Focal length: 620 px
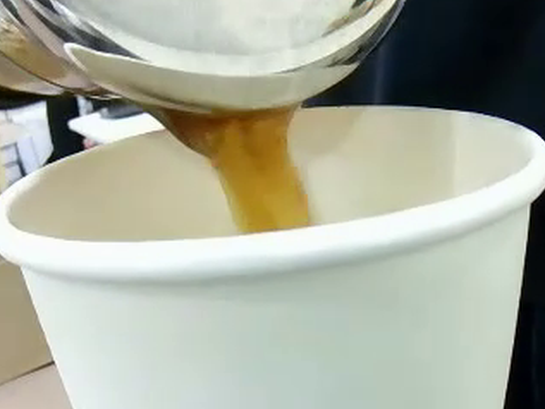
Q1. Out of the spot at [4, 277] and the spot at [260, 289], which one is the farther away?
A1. the spot at [4, 277]

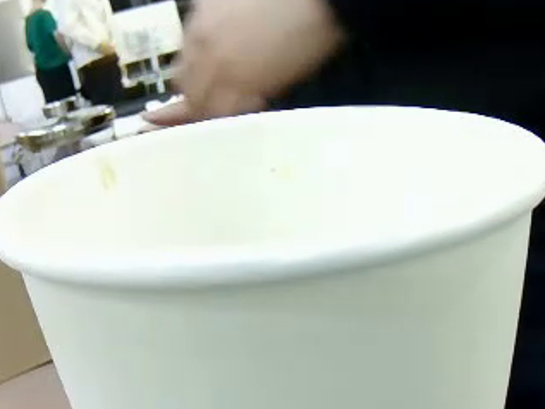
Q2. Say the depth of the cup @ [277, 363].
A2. 6.5cm

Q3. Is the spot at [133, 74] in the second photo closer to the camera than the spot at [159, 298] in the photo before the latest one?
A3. no

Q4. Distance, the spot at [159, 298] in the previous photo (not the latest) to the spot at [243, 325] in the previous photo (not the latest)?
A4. 0.9cm

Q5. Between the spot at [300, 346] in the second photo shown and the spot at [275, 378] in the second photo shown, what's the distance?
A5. 0.5cm

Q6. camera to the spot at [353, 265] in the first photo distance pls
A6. 6.4cm

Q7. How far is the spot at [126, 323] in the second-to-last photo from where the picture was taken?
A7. 6.9cm

